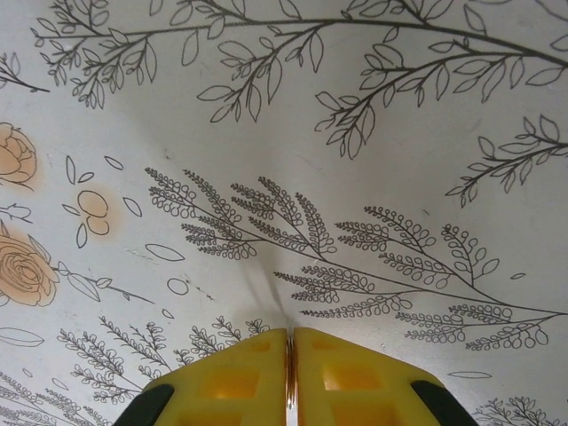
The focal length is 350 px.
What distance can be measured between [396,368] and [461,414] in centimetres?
1.5

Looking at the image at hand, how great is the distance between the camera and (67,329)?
0.116 metres

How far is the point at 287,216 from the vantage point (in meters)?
0.084

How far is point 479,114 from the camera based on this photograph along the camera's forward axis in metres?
0.068

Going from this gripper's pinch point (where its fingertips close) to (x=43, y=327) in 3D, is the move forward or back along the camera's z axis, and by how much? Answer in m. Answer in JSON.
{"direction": "forward", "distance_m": 0.024}

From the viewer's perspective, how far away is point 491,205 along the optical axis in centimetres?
7.5

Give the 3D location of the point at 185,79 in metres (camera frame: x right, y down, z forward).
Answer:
(-0.022, -0.029, 0.075)

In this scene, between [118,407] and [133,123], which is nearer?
[133,123]

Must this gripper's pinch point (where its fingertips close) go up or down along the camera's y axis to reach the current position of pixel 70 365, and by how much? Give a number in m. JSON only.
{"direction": "down", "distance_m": 0.019}

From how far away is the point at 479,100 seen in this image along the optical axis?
2.65 inches

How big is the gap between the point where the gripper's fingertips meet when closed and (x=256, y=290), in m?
0.017

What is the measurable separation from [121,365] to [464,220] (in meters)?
0.117

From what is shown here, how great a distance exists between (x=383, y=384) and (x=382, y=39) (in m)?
0.065

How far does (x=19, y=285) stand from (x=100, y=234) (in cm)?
4.1

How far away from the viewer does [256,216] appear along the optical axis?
8.6 cm

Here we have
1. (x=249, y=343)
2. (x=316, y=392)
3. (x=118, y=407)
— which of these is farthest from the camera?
(x=118, y=407)

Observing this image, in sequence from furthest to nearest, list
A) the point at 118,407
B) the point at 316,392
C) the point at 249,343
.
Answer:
the point at 118,407, the point at 249,343, the point at 316,392

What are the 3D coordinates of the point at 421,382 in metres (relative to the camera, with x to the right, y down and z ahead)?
(0.024, 0.031, 0.062)

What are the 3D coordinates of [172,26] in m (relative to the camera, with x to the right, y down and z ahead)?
(-0.024, -0.039, 0.071)

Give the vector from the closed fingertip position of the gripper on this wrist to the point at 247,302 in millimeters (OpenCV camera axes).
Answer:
(-12, -10, 4)

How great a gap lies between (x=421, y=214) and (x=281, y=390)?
47 mm

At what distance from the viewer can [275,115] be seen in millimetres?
75

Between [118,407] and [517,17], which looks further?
[118,407]

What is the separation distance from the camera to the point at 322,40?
2.67 inches

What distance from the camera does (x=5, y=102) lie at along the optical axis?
0.279ft

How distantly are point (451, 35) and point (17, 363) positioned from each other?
6.74 inches

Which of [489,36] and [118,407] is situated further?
[118,407]
